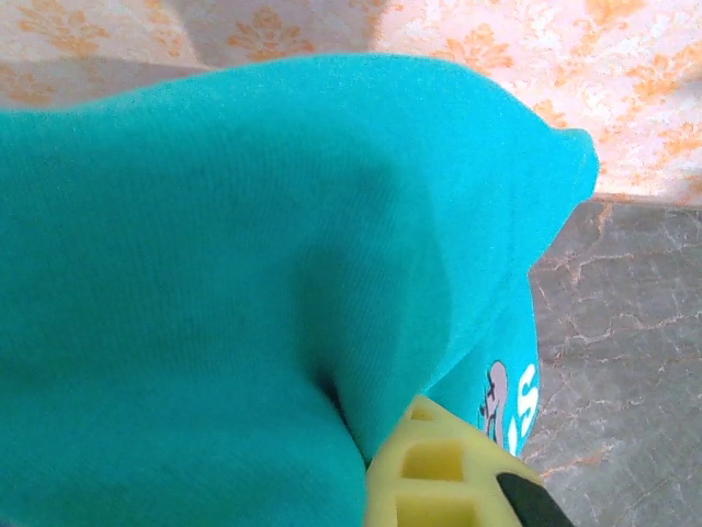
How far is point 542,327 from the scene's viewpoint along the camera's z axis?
15.95 inches

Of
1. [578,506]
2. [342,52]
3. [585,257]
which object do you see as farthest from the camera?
[585,257]

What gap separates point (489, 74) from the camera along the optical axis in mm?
314

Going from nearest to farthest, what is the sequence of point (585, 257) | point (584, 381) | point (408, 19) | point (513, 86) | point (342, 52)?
point (408, 19), point (342, 52), point (513, 86), point (584, 381), point (585, 257)

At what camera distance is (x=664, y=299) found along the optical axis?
41.8 cm

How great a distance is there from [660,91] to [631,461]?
30.4 cm

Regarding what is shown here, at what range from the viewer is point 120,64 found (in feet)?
1.059

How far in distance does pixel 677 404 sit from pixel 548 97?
0.977 feet

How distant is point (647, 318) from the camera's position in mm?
411

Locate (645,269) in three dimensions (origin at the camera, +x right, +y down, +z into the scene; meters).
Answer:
(0.300, 0.005, 0.428)

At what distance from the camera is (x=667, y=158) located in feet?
1.294

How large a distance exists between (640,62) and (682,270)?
0.240 meters

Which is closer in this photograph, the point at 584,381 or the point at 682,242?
the point at 584,381

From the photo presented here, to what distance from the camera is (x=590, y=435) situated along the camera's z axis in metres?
0.375

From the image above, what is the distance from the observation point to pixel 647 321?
16.16 inches

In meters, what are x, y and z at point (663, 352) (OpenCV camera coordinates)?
(0.298, 0.083, 0.401)

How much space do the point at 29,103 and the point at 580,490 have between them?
1.892 feet

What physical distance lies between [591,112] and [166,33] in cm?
32.8

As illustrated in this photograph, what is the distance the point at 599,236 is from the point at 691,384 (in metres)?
0.157

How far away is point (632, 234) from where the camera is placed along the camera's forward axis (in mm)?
440

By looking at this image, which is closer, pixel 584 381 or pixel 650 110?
pixel 650 110

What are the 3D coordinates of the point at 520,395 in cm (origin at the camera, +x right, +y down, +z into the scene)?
(7.3, 5.5, 17.9)

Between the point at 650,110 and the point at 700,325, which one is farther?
the point at 700,325
